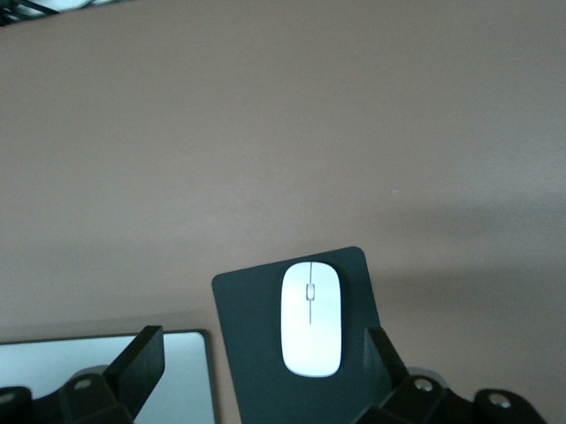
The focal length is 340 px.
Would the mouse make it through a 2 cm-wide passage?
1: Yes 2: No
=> 2
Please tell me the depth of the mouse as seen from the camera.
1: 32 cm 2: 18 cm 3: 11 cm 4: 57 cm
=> 1
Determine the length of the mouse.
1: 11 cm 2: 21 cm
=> 1
